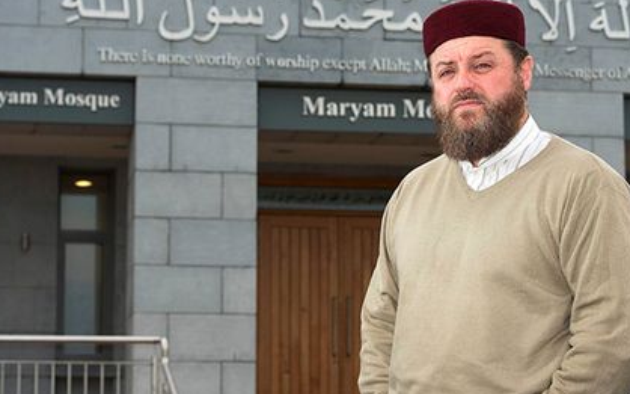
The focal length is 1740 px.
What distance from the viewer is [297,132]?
14.5 metres

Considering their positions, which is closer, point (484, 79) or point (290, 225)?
point (484, 79)

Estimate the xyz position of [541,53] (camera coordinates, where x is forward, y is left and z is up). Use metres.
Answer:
(14.60, -1.91, 1.20)

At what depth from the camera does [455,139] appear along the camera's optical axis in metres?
3.45

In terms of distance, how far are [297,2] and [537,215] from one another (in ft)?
36.8

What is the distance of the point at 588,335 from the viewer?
10.3 feet

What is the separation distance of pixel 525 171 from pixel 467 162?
13 centimetres

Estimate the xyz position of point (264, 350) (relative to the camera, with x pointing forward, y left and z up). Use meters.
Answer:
(16.02, 0.46, -1.41)

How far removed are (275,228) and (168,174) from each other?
2.28 meters

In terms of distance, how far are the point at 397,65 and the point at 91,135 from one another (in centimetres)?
267

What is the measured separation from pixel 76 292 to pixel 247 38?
11.5ft

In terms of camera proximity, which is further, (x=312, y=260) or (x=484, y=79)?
(x=312, y=260)

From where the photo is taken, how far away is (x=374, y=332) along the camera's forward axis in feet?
11.9

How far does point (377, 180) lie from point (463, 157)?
12.9 metres

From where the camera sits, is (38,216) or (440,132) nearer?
(440,132)

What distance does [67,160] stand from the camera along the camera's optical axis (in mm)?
16401

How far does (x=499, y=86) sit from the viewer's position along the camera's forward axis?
3464mm

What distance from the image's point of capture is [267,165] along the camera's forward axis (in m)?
16.2

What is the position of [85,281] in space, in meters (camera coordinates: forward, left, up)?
(16.48, 2.16, -0.79)

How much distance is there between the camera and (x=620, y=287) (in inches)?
125

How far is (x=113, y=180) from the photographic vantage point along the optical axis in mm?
16615
